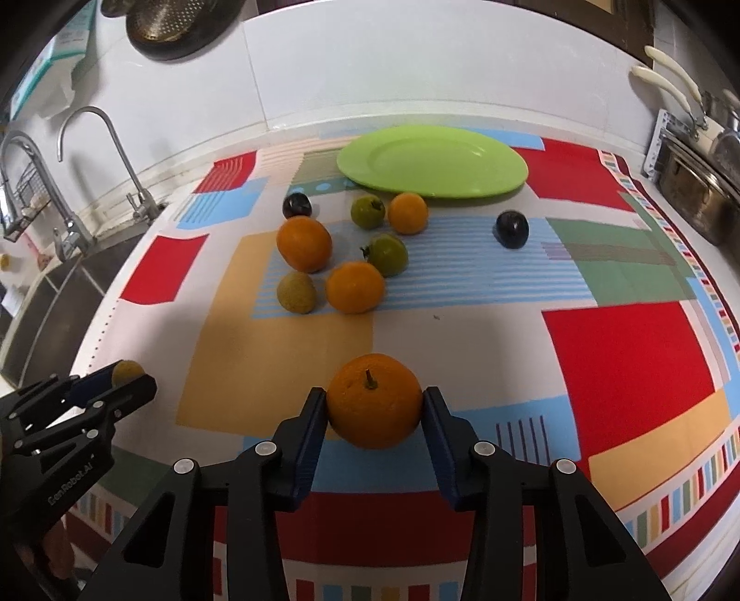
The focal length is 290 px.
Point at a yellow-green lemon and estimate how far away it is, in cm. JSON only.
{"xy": [296, 291], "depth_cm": 17.0}
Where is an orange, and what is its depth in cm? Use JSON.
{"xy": [375, 401], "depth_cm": 9.7}
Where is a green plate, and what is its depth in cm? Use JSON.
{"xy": [433, 162], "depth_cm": 29.4}
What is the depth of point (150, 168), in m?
0.36
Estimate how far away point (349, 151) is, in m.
0.30
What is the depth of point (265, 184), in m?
0.31
